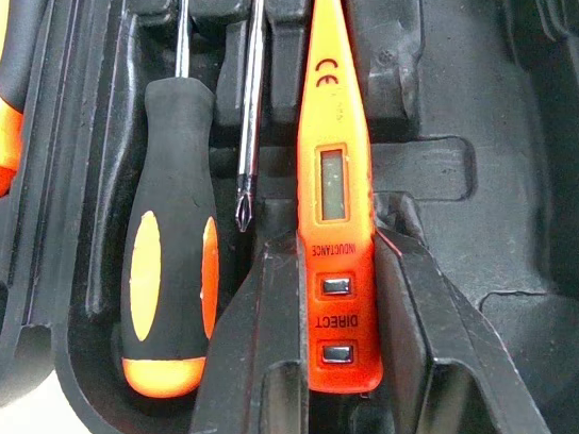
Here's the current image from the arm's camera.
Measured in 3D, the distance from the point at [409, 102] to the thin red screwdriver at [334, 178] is three centimetres.
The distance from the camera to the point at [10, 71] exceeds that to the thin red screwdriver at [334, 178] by two centimetres.
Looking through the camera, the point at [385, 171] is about twelve centimetres away.
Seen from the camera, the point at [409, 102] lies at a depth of eleven centimetres.
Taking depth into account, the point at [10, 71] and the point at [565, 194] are fifteen centimetres apart.
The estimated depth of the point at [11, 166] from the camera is eleven centimetres.
